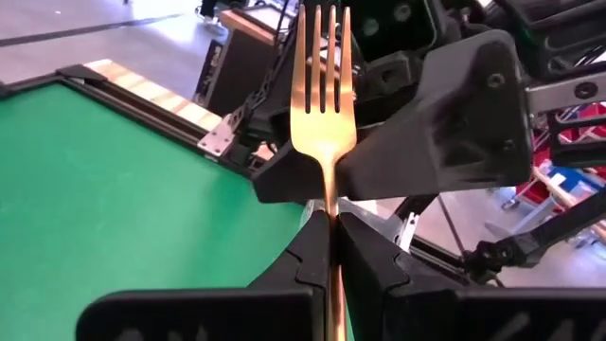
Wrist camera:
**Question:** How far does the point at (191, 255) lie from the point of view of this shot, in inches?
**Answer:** The depth is 17.2 in.

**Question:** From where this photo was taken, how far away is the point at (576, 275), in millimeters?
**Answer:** Its depth is about 3323 mm.

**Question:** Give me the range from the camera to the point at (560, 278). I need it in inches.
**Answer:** I'd say 121.7 in.

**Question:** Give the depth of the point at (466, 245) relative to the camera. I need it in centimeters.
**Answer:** It's 285.5 cm away.

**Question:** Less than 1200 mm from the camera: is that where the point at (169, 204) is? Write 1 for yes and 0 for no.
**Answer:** 1

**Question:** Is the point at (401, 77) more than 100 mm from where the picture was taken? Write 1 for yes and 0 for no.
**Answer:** 1

